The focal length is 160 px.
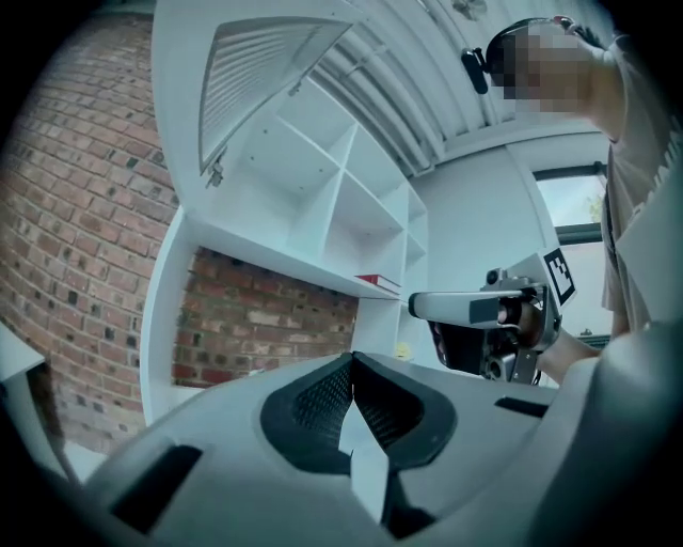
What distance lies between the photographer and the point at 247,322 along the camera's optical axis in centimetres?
50.5

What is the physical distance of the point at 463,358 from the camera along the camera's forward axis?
0.488 ft

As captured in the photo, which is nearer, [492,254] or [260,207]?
[260,207]

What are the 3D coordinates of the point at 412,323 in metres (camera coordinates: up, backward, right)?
(-0.268, -0.814, 0.360)

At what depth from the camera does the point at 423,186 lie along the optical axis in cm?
139.2

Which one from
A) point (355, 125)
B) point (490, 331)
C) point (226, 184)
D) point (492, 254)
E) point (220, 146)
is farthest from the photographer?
point (492, 254)

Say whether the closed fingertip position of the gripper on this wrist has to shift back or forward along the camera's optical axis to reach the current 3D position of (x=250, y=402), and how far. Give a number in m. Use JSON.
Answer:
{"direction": "back", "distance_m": 0.061}

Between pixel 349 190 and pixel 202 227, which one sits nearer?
pixel 202 227

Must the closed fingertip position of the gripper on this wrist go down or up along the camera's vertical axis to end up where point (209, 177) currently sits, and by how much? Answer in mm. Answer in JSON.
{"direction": "up", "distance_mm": 224}

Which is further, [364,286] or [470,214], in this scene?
[470,214]

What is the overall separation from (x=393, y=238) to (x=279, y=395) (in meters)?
0.745

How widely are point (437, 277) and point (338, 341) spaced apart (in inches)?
33.45

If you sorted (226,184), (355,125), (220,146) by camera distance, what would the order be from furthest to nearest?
(355,125) > (226,184) > (220,146)

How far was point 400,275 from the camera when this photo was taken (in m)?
0.648

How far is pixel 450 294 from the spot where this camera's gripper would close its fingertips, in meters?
0.091

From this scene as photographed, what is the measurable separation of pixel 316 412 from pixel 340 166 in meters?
0.548

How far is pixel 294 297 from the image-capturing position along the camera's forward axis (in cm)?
63.7

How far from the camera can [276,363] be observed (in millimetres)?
564

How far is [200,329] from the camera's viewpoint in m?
0.397

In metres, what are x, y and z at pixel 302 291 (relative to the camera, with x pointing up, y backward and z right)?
(-0.074, -0.664, -0.181)

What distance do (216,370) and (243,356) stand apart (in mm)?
110

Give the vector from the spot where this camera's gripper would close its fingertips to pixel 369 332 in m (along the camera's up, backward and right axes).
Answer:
(-0.207, -0.571, 0.098)

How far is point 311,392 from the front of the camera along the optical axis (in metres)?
0.063

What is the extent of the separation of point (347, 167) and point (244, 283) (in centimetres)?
72.5

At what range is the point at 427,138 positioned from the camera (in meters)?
0.934

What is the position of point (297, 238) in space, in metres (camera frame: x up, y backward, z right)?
(0.110, -0.491, -0.152)

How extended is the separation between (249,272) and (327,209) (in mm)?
353
